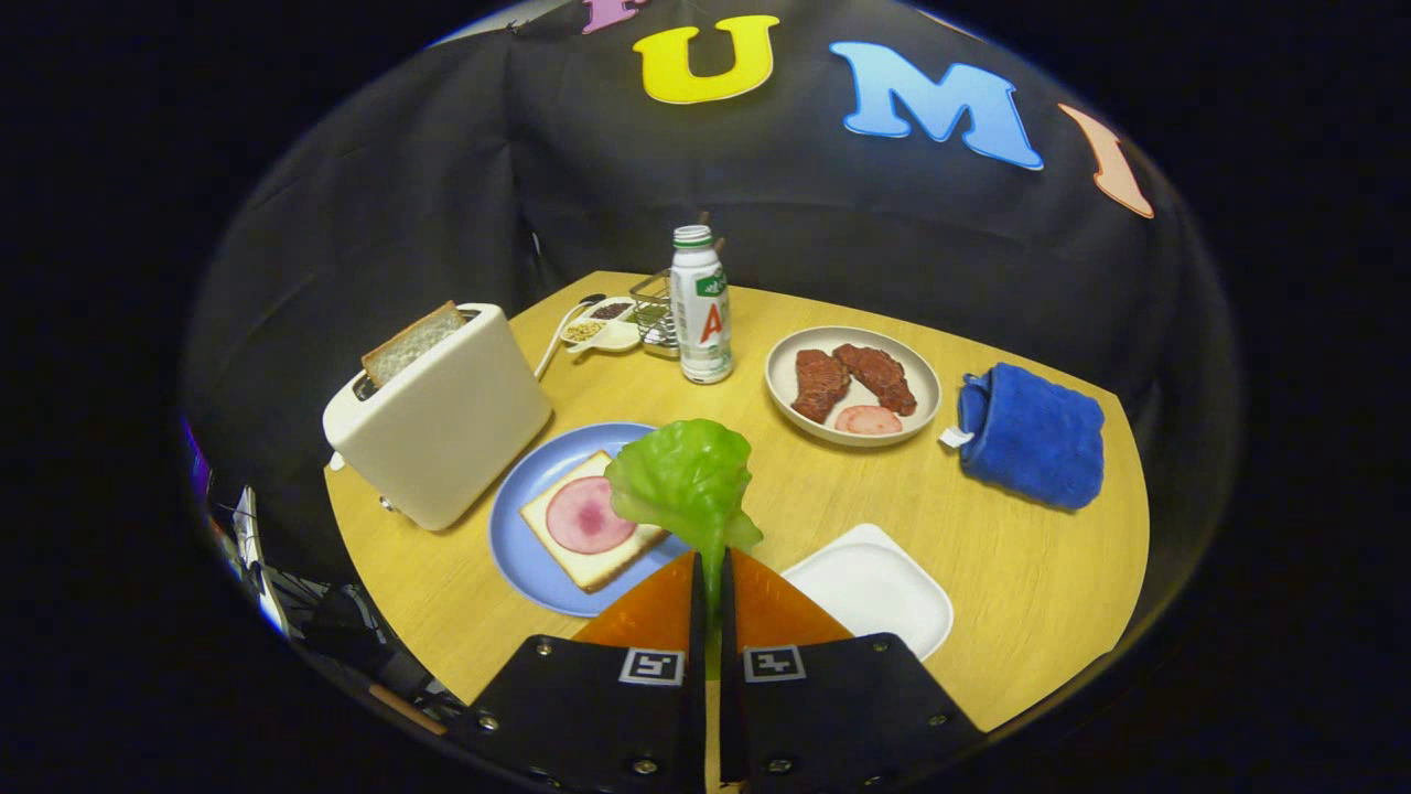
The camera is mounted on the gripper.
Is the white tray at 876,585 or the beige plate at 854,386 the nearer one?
The white tray.
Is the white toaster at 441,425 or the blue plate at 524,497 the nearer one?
The white toaster.
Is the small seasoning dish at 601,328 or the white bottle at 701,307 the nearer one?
The white bottle.
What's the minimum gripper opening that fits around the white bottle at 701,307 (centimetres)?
5.9 centimetres.
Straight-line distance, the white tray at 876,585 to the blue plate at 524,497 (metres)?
0.309 metres.
